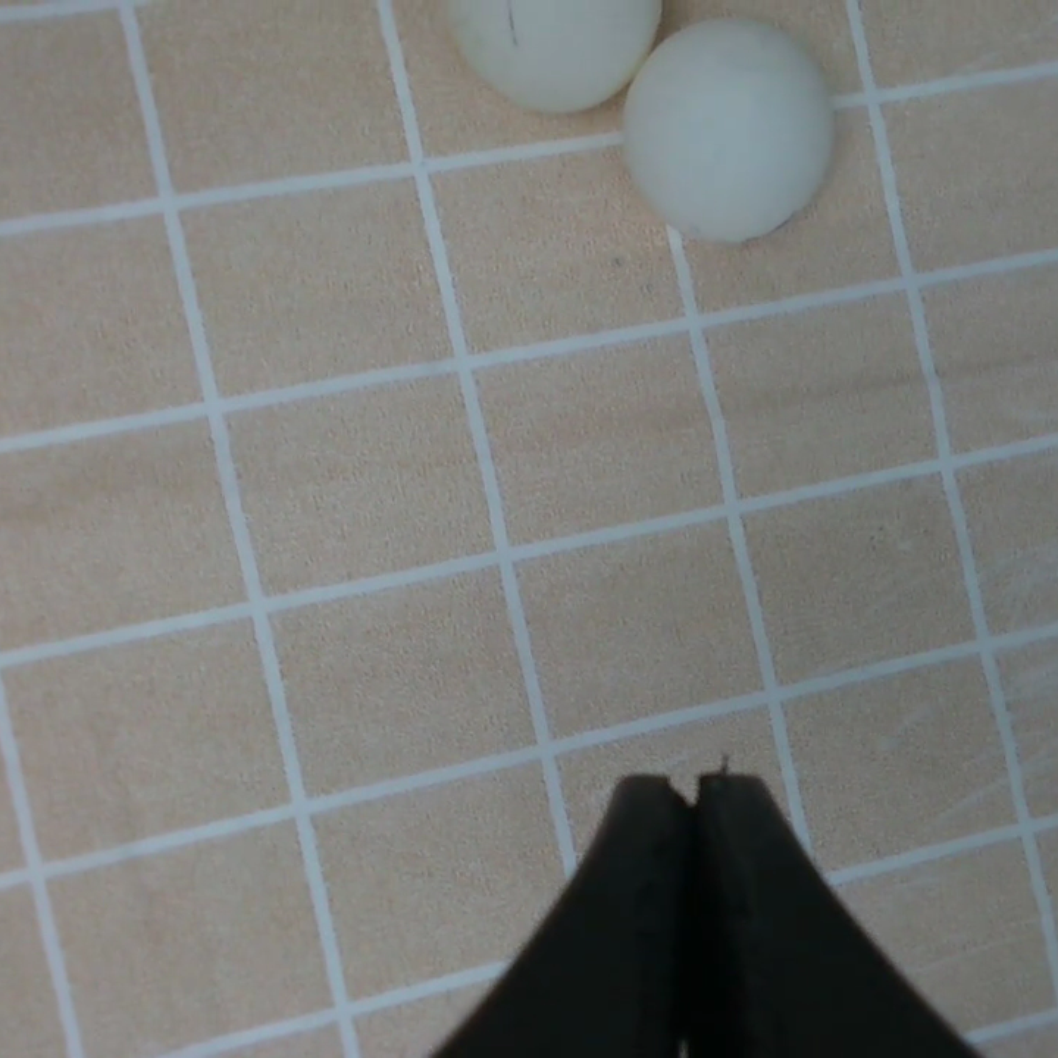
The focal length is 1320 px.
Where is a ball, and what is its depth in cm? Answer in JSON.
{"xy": [731, 122], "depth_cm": 23.6}
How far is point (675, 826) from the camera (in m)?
0.10
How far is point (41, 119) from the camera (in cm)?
24.7
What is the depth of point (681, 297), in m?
0.27
